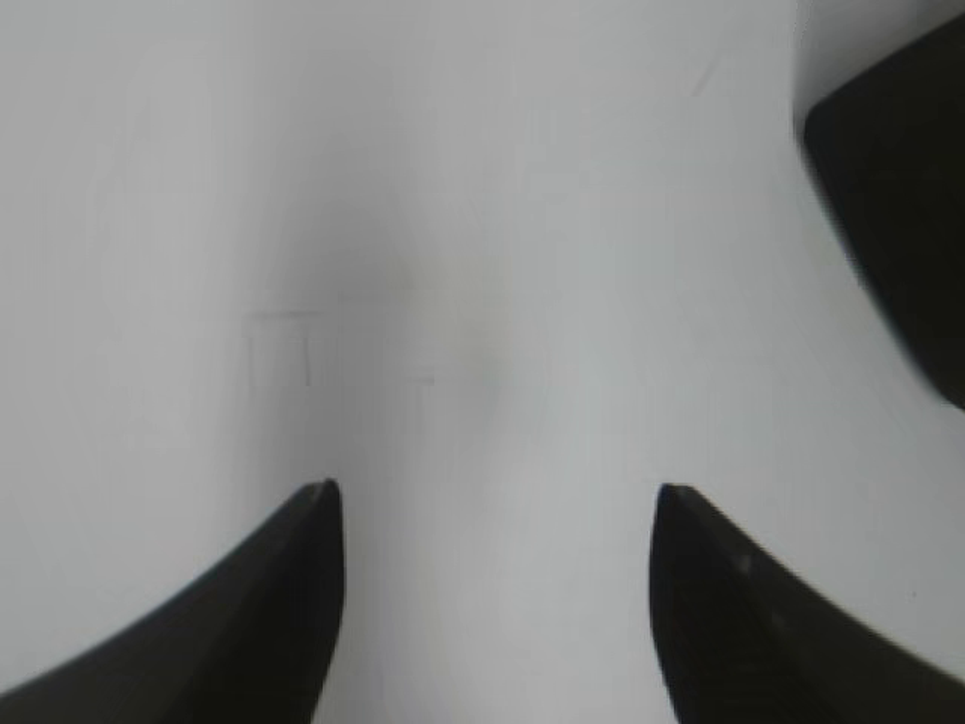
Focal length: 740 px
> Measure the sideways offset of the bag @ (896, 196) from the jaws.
It's 17.4 centimetres to the right.
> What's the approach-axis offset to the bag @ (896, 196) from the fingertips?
22.4 centimetres forward.
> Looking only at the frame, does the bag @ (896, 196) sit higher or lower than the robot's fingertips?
The bag @ (896, 196) is higher in the frame.
